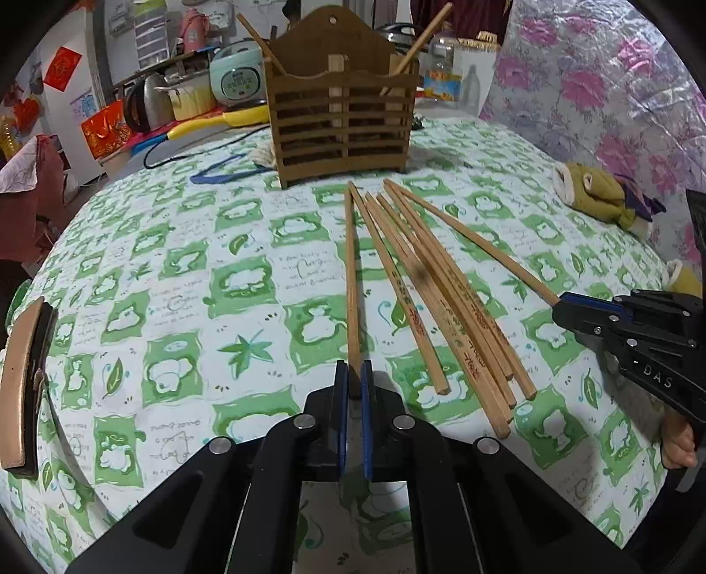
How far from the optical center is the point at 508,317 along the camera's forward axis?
156 mm

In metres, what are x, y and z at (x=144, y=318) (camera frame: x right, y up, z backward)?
(-0.144, -0.012, -0.146)

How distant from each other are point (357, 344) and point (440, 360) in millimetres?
45

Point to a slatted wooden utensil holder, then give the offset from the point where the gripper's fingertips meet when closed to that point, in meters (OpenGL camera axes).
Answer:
[340, 115], offset (-0.013, 0.209, -0.082)

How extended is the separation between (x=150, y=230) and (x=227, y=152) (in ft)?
0.63

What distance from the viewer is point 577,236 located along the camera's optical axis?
220 millimetres

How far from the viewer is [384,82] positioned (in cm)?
19.4

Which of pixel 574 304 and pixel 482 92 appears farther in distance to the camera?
pixel 482 92

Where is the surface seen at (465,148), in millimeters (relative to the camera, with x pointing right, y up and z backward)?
(174, 239, -351)

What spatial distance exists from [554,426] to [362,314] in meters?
0.13

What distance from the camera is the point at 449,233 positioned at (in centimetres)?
20.8

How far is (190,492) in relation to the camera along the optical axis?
0.156 feet

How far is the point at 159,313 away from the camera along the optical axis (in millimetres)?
149

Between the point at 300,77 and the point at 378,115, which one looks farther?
the point at 378,115

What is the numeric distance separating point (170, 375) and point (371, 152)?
0.27 metres

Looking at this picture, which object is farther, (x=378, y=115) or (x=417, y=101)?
(x=417, y=101)

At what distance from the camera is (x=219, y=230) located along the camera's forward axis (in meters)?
0.20

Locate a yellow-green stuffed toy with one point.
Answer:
(600, 194)

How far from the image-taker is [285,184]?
252 millimetres
